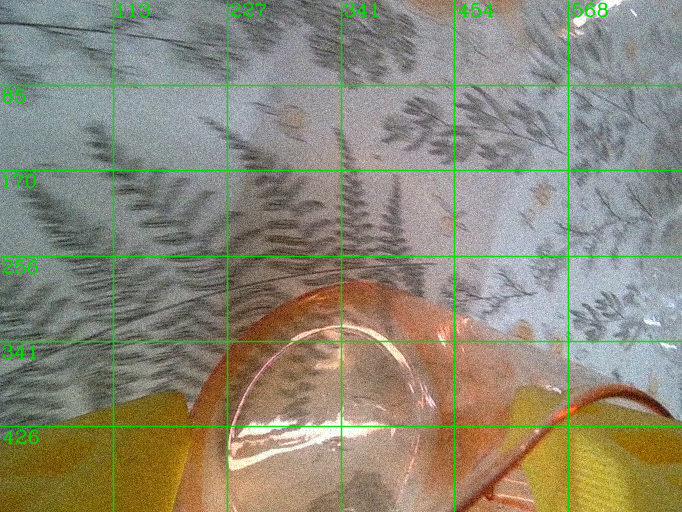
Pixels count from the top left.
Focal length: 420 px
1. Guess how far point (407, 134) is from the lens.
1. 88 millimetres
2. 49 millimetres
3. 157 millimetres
3. 157 millimetres
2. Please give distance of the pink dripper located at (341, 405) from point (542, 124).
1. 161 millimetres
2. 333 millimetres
1. 161 millimetres
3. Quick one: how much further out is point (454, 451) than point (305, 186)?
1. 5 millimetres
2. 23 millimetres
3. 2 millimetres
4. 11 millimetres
2. 23 millimetres
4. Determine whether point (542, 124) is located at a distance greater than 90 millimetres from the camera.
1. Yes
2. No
1. Yes
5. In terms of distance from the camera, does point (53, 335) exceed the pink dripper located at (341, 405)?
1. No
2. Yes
1. No
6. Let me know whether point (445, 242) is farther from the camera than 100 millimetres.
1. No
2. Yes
2. Yes
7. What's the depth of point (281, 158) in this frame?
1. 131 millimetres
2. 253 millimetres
1. 131 millimetres
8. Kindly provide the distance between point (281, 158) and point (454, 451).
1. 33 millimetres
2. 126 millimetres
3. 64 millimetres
2. 126 millimetres
